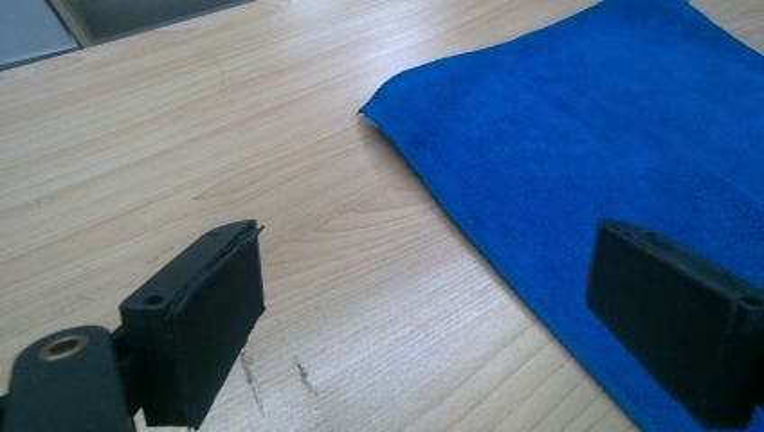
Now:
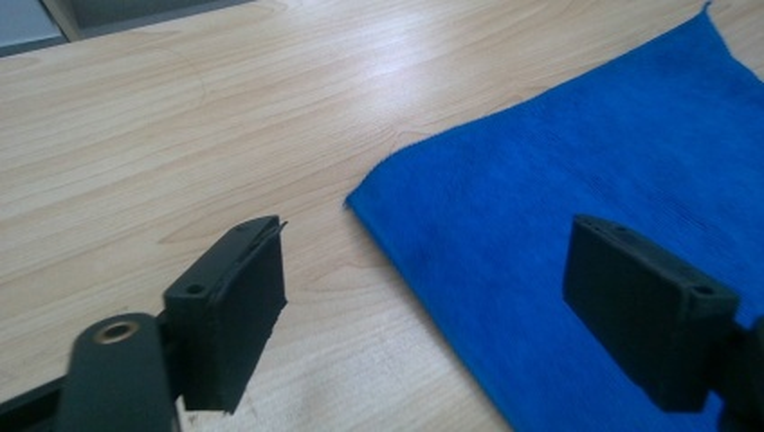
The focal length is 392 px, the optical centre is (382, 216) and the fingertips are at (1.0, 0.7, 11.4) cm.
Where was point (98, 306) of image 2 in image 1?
[151, 247]
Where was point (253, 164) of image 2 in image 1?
[268, 135]
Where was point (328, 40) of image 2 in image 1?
[329, 29]
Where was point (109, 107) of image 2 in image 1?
[143, 94]
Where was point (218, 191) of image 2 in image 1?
[241, 157]
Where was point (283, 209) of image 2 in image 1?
[295, 170]
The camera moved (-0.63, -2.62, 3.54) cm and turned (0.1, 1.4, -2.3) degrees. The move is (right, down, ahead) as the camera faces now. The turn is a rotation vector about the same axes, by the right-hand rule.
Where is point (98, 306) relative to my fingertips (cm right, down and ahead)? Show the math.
Same point in image 1: (151, 247)
Lens distortion: small
With the camera's turn undone = (151, 247) rotated by (-0.1, -1.4, 2.3) degrees = (137, 239)
Shift in y = 239 - 306 = -67 px
Pixels from centre = 239 - 216 = 23 px
Depth = (focal length · move down - pixels from centre · move ahead) / shift = (392 · (-2.62) - 23 · 3.54) / (-67) = (-1027.04 - 81.42) / (-67) = -1108.46 / (-67) = 16.5 cm
Right of the camera ≈ -12.1 cm
Down from the camera ≈ 3.9 cm
Offset = (right, down, depth) - fingertips = (-12.1, 3.9, 16.5) - (1.0, 0.7, 11.4) = (-13.1, 3.2, 5.1) cm
Between the fingers? no
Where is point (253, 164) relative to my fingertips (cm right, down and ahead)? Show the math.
Same point in image 1: (268, 135)
Lens distortion: small
With the camera's turn undone = (268, 135) rotated by (-0.1, -1.4, 2.3) degrees = (261, 130)
Shift in y = 130 - 164 = -34 px
Pixels from centre = 130 - 216 = -86 px
Depth = (focal length · move down - pixels from centre · move ahead) / shift = (392 · (-2.62) - (-86) · 3.54) / (-34) = (-1027.04 - (-304.44)) / (-34) = -722.6 / (-34) = 21.3 cm
Right of the camera = (x - centre x) · depth / focal length = (253 - 382) · 21.3 / 392 = -7.0 cm
Down from the camera = (y - centre y) · depth / focal length = (164 - 216) · 21.3 / 392 = -2.8 cm
Offset = (right, down, depth) - fingertips = (-7.0, -2.8, 21.3) - (1.0, 0.7, 11.4) = (-8.0, -3.5, 9.9) cm
Between the fingers? no
